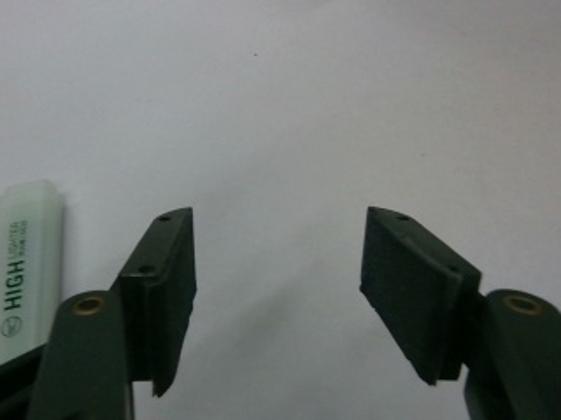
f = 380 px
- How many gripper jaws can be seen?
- Two jaws
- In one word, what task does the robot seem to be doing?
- Picking
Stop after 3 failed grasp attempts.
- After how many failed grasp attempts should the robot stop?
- 3 failed attempts
- I need to know which of the spot at (x=165, y=235) and the spot at (x=21, y=377) is farther from the camera.
- the spot at (x=165, y=235)
- Range to the spot at (x=444, y=209)?
- 17.3 centimetres
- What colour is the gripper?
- The gripper is black.
- What's the z-distance of the pale green highlighter at (x=21, y=270) from the camera?
- 14.1 centimetres
